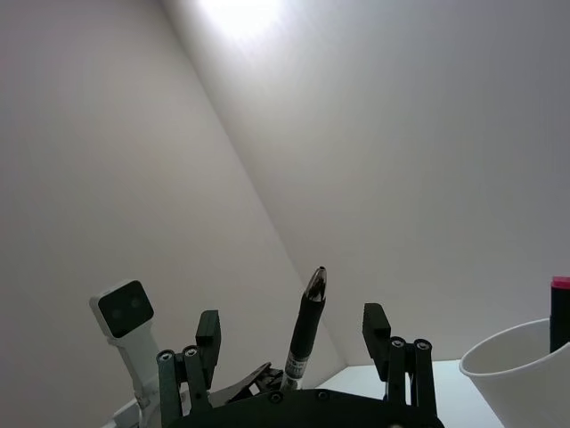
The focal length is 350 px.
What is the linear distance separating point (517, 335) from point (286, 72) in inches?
23.76

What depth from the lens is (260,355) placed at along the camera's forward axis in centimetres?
82.3

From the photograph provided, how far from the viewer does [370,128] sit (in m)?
0.587

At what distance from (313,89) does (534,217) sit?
1.376 ft

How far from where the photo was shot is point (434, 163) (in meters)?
0.512

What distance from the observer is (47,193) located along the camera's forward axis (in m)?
0.643

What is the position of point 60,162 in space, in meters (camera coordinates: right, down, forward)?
(-0.427, -0.099, 0.667)

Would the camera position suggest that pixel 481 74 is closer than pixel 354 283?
Yes

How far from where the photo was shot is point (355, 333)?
2.747 ft

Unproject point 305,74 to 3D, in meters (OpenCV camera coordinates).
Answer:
(0.043, -0.267, 0.669)

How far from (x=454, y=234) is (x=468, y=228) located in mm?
27

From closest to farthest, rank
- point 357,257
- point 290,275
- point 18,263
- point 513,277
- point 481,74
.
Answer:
point 481,74, point 513,277, point 18,263, point 357,257, point 290,275

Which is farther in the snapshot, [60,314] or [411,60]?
[60,314]

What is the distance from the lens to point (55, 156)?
0.666m

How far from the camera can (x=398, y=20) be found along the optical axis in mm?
480

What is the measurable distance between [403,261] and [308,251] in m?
0.300

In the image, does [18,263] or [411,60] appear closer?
[411,60]

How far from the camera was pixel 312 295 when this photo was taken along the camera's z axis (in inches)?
6.62

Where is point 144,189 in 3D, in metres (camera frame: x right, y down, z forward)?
(-0.298, -0.054, 0.756)

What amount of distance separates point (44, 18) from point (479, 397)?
101.9cm

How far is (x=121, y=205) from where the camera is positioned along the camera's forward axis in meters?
0.717

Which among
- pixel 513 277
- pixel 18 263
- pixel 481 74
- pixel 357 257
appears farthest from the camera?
pixel 357 257

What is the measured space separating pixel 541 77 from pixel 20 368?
821 mm
